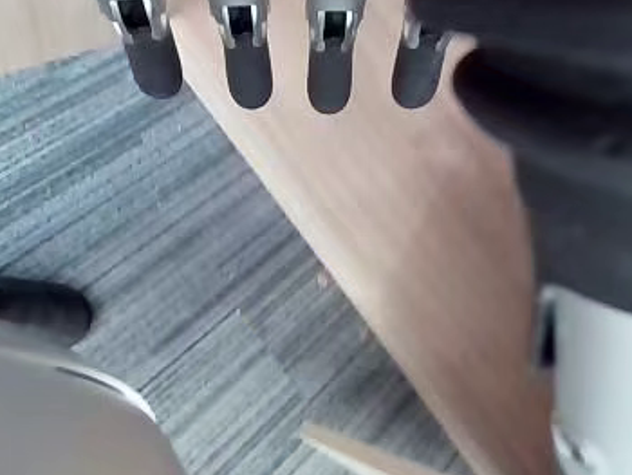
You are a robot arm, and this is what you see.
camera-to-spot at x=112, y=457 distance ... 0.150 metres
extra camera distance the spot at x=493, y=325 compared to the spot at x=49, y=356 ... 0.502 metres
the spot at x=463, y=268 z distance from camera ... 0.680 metres
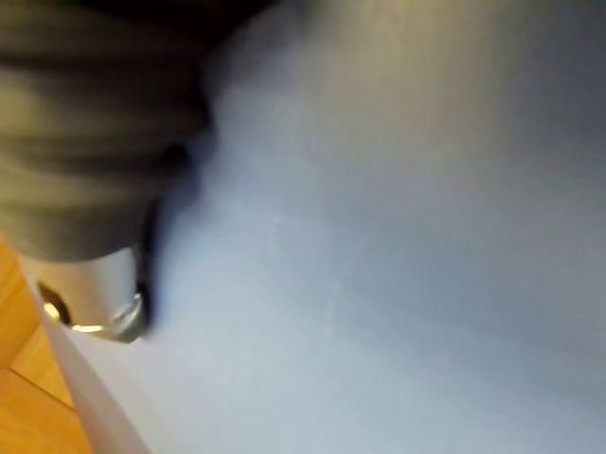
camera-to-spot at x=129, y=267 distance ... 0.175 metres
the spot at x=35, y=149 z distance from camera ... 0.102 metres
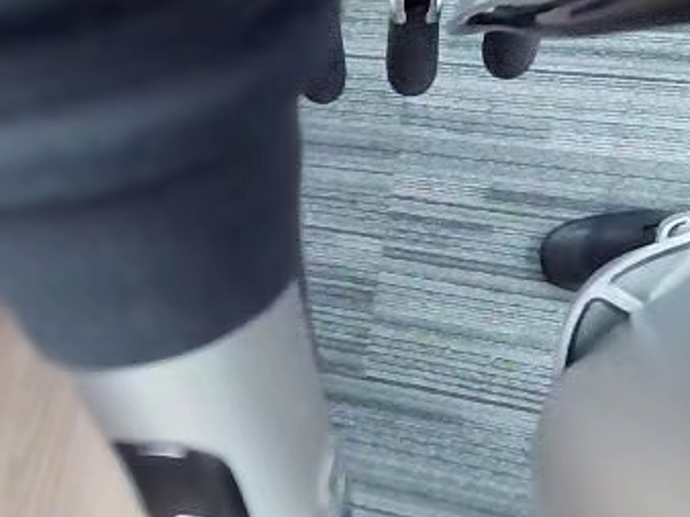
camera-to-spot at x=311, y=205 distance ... 0.620 metres
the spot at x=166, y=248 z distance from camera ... 0.053 metres
